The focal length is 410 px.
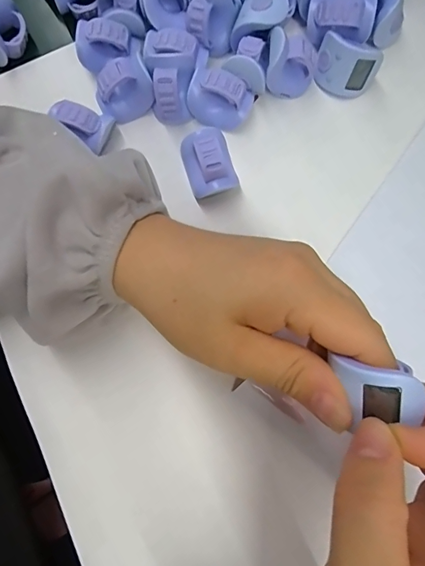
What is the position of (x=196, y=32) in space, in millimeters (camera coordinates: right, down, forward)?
(-10, -160, 259)

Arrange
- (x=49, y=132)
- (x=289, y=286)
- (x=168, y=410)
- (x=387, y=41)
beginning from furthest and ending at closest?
(x=387, y=41) → (x=168, y=410) → (x=49, y=132) → (x=289, y=286)

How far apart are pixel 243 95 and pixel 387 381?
7.60 inches

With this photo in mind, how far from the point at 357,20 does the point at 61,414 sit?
1.007ft

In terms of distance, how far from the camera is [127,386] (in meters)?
0.248

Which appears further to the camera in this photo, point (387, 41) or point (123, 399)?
point (387, 41)

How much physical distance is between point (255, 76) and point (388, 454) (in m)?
0.224

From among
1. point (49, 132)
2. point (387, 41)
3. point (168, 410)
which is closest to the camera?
point (49, 132)

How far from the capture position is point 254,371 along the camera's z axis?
16.5cm

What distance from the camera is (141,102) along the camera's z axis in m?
0.269

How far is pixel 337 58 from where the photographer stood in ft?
0.834

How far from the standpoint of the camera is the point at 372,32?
0.871 ft

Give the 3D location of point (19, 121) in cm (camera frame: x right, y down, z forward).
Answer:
(-10.6, -8.9, 22.2)

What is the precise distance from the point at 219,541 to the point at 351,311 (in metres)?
0.156

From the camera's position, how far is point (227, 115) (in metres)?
0.263

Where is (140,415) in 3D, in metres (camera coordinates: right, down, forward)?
(-0.044, 0.081, 0.247)

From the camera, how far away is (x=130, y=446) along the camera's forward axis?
0.805 ft

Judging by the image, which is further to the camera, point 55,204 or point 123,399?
point 123,399

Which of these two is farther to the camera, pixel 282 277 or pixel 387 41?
pixel 387 41

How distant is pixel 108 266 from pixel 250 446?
0.132 meters

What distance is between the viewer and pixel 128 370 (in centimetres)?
24.7

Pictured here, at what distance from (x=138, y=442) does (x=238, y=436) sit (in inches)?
2.41

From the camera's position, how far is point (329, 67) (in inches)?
10.26
